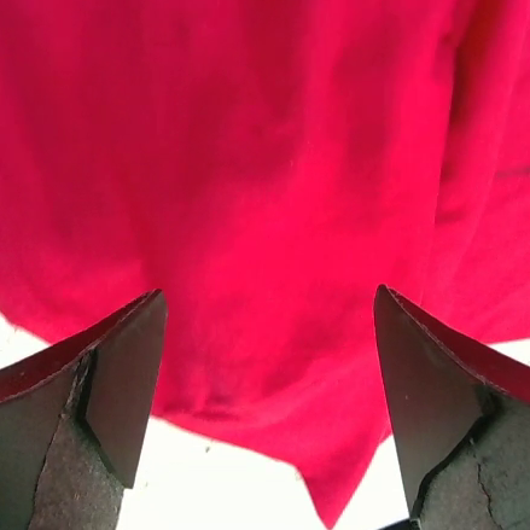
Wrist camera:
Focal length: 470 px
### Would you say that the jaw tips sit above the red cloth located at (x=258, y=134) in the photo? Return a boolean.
False

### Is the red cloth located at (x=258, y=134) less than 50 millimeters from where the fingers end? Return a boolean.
False

